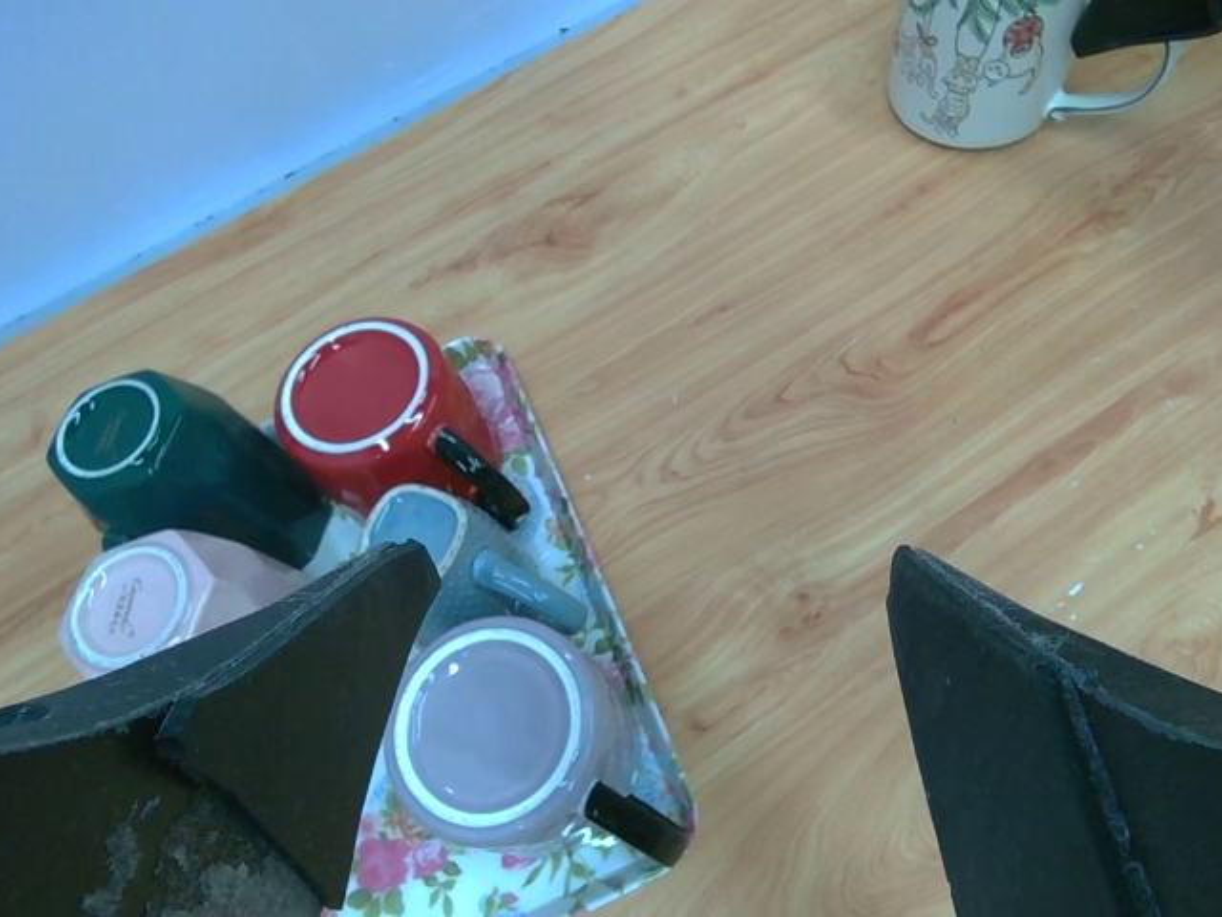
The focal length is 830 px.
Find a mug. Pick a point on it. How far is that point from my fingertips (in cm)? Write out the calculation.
Where the fingertips would meet: at (648, 563), depth ≈ 14.9 cm
Mug: at (514, 734), depth ≈ 29.8 cm
Forward = object depth − fingertip depth = 29.8 − 14.9 = 14.9 cm
Right of the fingertips ≈ -5.0 cm
Down from the fingertips ≈ 8.0 cm
Total distance = √(forward² + right² + down²) = √(14.9² + (-5.0)² + 8.0²) = 17.6 cm
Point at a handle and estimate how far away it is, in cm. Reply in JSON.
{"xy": [503, 577], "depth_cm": 34.0}
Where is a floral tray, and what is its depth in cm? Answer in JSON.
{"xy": [419, 877], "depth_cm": 36.0}
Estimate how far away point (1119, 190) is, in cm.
47.5
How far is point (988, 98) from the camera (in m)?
0.464
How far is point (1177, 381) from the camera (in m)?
0.420
